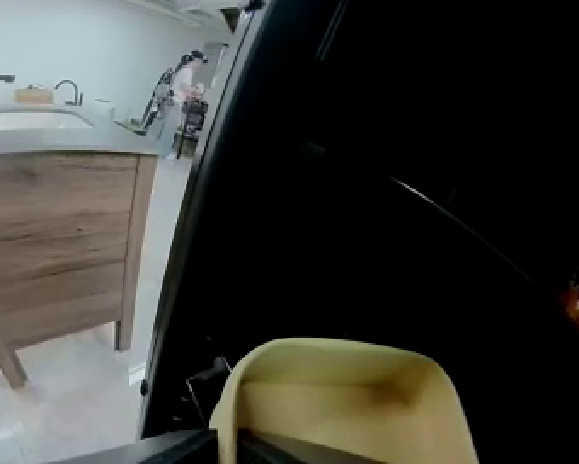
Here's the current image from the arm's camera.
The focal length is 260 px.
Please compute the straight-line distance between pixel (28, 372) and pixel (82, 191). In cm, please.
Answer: 73.0 cm
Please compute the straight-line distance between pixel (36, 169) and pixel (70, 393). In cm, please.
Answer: 75.7 cm
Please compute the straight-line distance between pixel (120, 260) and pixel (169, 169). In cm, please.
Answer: 302.6 cm
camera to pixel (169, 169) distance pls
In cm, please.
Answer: 328.1 cm
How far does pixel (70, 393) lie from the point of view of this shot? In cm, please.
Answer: 55.5 cm
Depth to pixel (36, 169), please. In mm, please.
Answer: 358 mm
